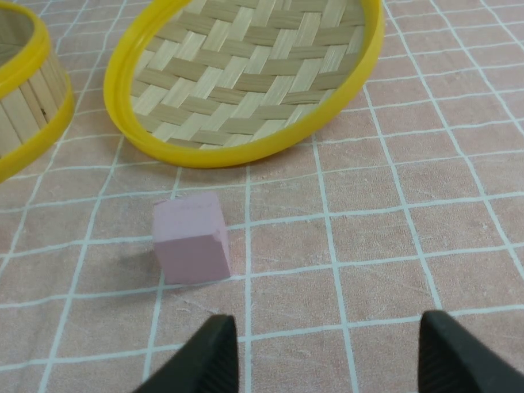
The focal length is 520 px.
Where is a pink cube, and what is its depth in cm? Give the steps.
Location: (191, 237)
Opposite edges: (181, 197), (200, 282)
Apparent span = sqrt((200 - 181)**2 + (282 - 197)**2) = 87 px
Actual span ~ 4.8 cm
Distance from the camera = focal length * actual span / apparent span = 520 * 4.8 / 87 = 28.7 cm
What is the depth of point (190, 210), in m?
0.283
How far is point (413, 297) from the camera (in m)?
0.270
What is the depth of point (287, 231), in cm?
31.4
